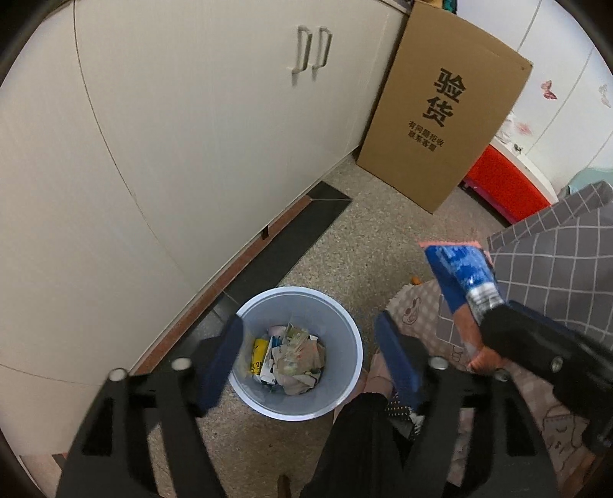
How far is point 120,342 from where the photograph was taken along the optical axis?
14.54 inches

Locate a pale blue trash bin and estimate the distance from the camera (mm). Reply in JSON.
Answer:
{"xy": [354, 345], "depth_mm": 410}

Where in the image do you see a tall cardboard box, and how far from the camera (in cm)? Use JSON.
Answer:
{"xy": [441, 115], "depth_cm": 63.8}

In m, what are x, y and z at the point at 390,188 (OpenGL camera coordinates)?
(0.378, 0.310, -1.002)

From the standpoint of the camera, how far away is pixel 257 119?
37.2 cm

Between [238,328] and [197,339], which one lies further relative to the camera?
[197,339]

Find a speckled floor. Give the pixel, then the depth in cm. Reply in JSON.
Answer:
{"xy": [345, 238], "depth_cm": 83.3}

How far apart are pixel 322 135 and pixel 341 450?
2.469ft

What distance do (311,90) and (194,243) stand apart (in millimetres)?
424

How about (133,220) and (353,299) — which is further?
(353,299)

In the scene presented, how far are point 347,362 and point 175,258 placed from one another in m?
0.401

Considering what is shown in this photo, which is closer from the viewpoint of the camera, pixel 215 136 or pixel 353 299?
pixel 215 136

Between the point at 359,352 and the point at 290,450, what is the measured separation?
1.312ft

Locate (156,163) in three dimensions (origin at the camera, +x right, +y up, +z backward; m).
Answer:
(-0.208, 0.127, -0.255)

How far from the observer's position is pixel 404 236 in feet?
2.890

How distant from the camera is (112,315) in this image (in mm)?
319

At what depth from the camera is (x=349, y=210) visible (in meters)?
0.897

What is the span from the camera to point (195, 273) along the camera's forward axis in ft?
1.722

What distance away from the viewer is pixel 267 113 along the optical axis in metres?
0.384

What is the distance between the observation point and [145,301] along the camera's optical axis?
398mm
